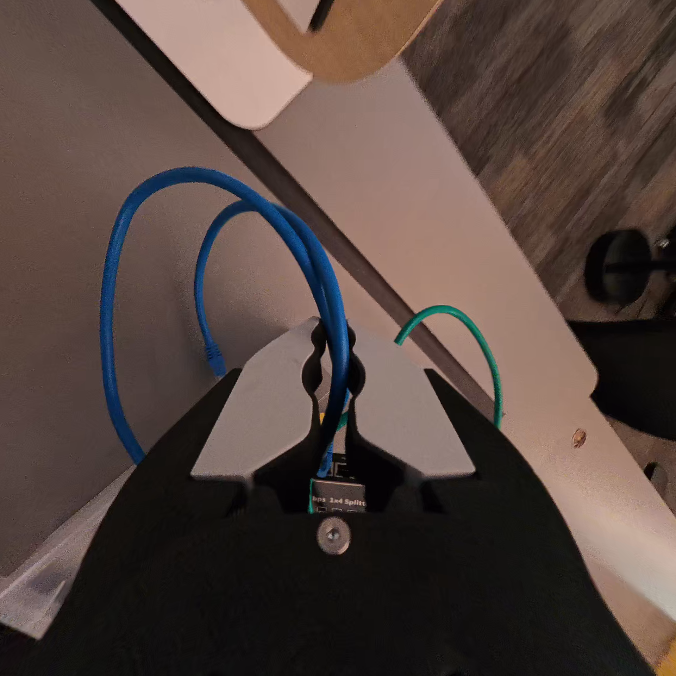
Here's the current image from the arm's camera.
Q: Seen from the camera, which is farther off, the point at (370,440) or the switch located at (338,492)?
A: The switch located at (338,492)
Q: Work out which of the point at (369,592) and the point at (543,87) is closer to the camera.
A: The point at (369,592)
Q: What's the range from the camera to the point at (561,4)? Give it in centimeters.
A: Approximately 114.8 cm
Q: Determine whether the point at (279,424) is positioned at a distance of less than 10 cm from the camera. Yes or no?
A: Yes
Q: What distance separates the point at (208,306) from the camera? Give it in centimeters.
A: Approximately 25.1 cm
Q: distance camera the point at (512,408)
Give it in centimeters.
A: Approximately 39.2 cm
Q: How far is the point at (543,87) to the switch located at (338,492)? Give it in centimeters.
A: Approximately 173.6 cm
